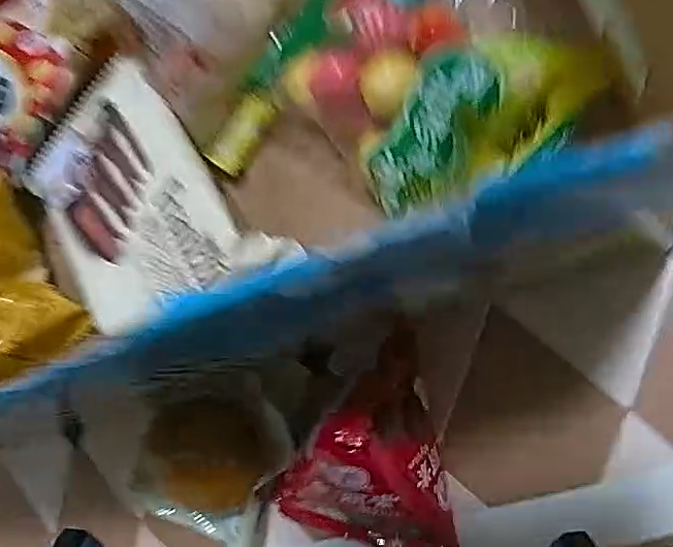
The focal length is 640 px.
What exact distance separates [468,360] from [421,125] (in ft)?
0.219

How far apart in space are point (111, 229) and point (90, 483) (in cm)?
10.7

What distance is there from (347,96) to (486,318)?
0.072 meters

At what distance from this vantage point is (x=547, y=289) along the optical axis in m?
0.171

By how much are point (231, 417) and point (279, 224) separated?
0.208 feet

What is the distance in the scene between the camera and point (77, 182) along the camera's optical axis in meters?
0.205

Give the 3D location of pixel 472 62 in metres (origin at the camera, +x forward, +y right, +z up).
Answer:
(0.149, 0.033, 0.052)

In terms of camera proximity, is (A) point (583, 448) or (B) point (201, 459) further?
(B) point (201, 459)

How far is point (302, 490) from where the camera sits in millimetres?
173

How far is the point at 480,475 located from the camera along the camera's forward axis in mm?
171

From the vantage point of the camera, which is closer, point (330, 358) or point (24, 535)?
point (330, 358)

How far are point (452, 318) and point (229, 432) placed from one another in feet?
0.262

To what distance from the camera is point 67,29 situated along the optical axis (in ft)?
0.757

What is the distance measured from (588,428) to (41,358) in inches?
7.60

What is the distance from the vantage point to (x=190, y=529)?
20.8cm

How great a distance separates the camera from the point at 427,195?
0.164 meters

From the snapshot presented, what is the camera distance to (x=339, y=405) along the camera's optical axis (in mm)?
173

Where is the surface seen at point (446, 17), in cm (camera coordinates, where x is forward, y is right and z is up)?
(16.4, 3.0, 7.1)

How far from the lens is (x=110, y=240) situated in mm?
193

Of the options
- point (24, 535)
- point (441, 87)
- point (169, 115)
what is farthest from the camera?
point (24, 535)

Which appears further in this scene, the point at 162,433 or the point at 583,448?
the point at 162,433

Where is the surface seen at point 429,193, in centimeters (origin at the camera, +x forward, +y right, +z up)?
(16.4, 2.4, 2.1)

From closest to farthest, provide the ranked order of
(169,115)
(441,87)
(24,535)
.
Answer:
(441,87), (169,115), (24,535)
